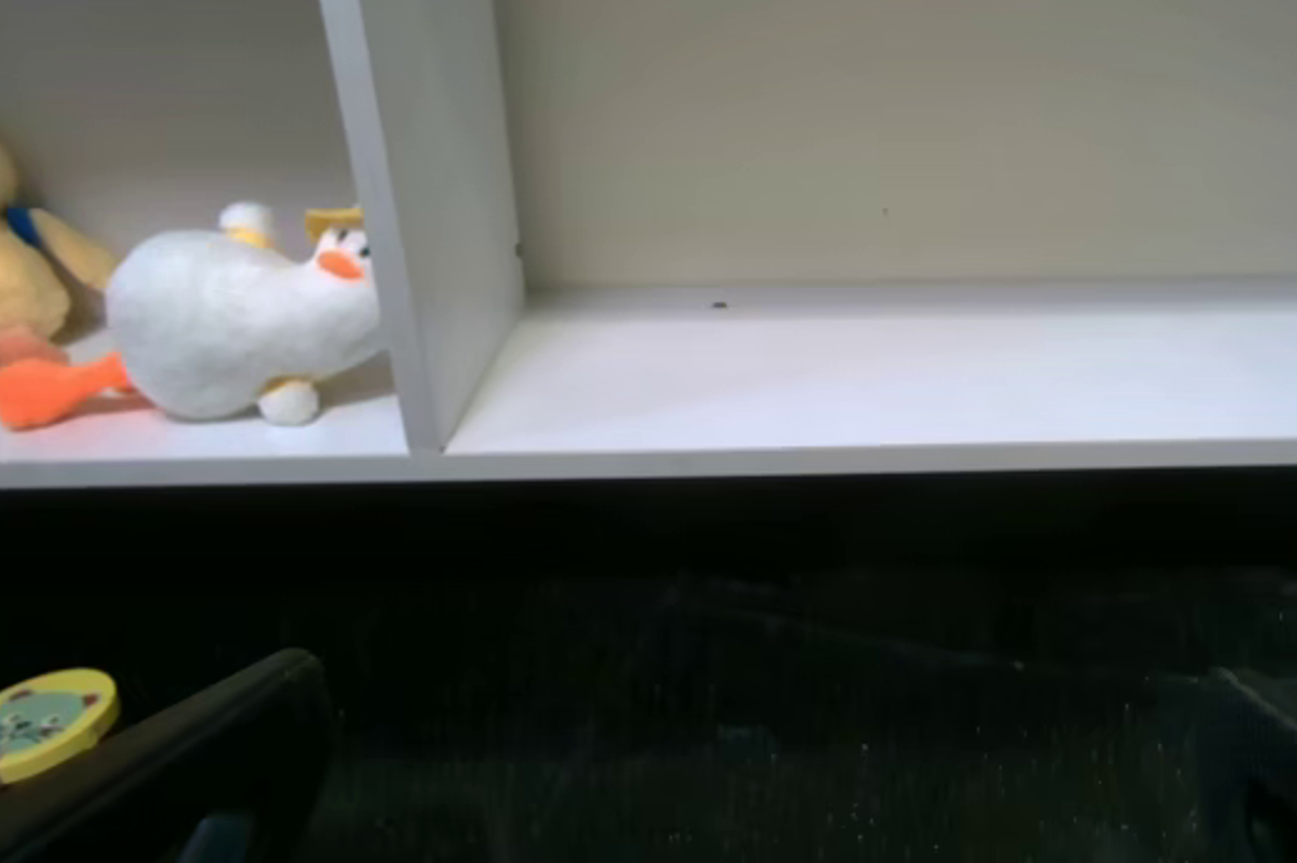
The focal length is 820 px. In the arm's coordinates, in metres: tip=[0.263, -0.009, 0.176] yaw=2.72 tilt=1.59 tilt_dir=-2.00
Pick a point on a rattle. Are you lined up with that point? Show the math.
Rattle: pixel (21, 720)
Spot straight below the gripper: below the image
Error right in the image ≈ -0.265 m
Error up in the image ≈ 0.136 m
Image right, in the arm's axes = (cos(yaw), sin(yaw)) = (cos(2.72), sin(2.72)) = (-0.912, 0.409)
Image up, in the arm's axes = (-sin(yaw), cos(yaw)) = (-0.409, -0.912)
Move = error right × image right + error up × image up = -0.265 × (-0.912, 0.409) + 0.136 × (-0.409, -0.912) = (0.186, -0.232) m
Target = tip + move = (0.263, -0.009) + (0.186, -0.232) = (0.449, -0.241) m
Distance to move = √(0.186² + (-0.232)²) = 0.297 m
Lined up (within 0.02 m)? 0.297 ≥ 0.02, so no
